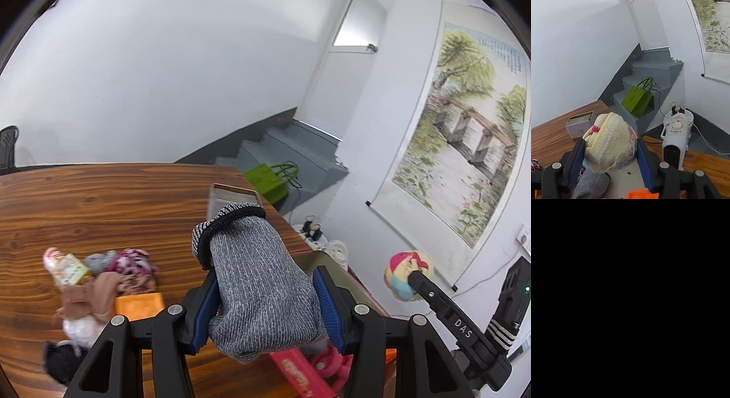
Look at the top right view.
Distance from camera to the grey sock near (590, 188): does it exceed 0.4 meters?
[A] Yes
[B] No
B

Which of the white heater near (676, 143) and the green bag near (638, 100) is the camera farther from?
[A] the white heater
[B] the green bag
B

